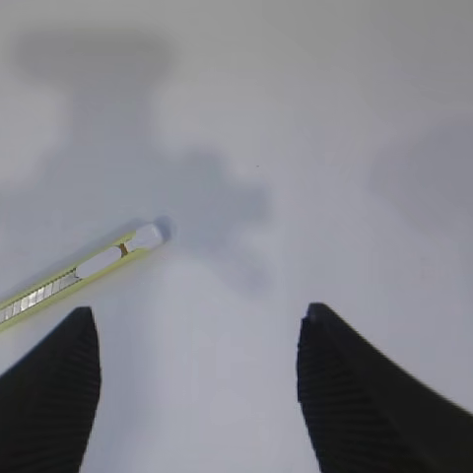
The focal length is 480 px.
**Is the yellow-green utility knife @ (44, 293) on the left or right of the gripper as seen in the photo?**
left

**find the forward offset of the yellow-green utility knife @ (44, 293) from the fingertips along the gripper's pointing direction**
13.8 centimeters

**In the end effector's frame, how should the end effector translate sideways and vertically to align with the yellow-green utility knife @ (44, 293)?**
8.4 centimeters left; 8.1 centimeters down

